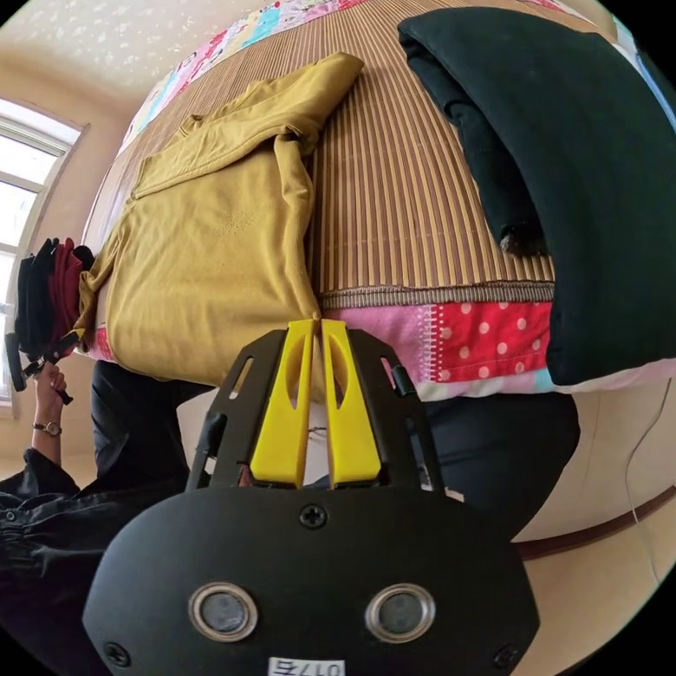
how far is the mat at [408, 182] from the spot at pixel [352, 249] in real life
In centimeters, please. Round it. Don't use digits.

Eleven centimetres.

how far is the spot at pixel [454, 359] from the spot at pixel [172, 126] in real life
In centimeters, please. Round it. Don't use digits.

One hundred thirteen centimetres.

how far is the spot at pixel [103, 330] from the spot at pixel [355, 217] in real life
In centimeters, please. Round it. Don't use digits.

Seventy-seven centimetres.

